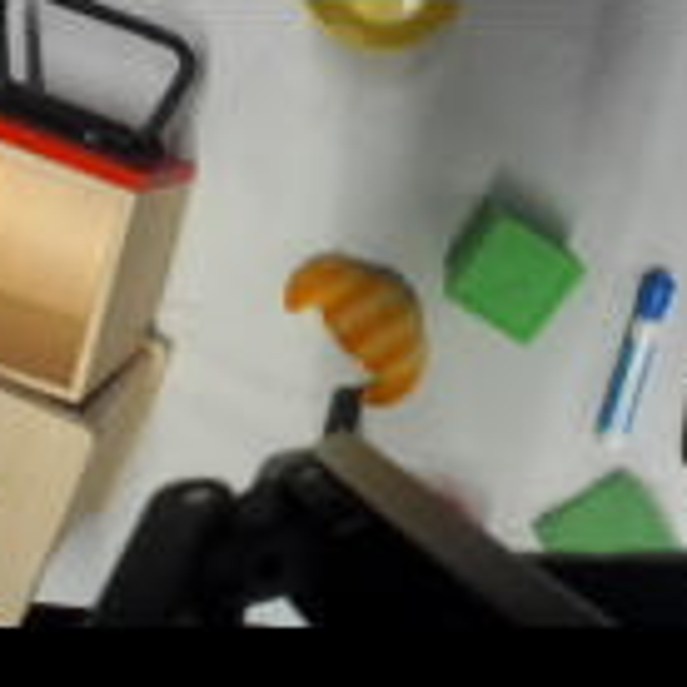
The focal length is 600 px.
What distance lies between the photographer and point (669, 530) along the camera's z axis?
0.435m

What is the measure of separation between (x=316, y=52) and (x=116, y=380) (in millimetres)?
226

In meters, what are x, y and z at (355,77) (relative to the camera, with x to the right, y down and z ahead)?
(0.007, -0.153, 0.339)

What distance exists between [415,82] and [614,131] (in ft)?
0.395

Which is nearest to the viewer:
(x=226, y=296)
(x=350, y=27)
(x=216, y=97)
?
(x=350, y=27)

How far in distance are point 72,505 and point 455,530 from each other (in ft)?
1.081

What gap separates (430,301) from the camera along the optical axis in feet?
1.272

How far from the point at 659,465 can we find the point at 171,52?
0.418 meters

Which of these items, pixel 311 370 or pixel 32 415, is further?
pixel 311 370

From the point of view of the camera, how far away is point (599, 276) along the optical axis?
37.0 centimetres

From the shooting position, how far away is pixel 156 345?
1.354 feet

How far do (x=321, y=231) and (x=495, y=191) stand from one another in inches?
4.34

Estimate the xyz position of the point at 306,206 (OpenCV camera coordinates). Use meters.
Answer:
(-0.022, -0.085, 0.372)

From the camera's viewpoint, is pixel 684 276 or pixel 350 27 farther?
pixel 684 276

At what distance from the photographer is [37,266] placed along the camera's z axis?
399 mm

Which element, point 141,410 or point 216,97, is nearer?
point 216,97

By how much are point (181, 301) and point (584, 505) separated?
31.8 centimetres

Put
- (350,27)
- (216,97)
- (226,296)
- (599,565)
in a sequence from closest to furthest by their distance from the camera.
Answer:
(599,565) < (350,27) < (216,97) < (226,296)

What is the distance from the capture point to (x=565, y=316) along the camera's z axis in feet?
1.255

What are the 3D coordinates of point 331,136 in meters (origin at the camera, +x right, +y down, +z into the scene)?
(-0.007, -0.122, 0.354)

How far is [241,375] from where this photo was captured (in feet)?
1.384

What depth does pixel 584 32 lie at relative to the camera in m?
0.317

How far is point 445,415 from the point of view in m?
0.419
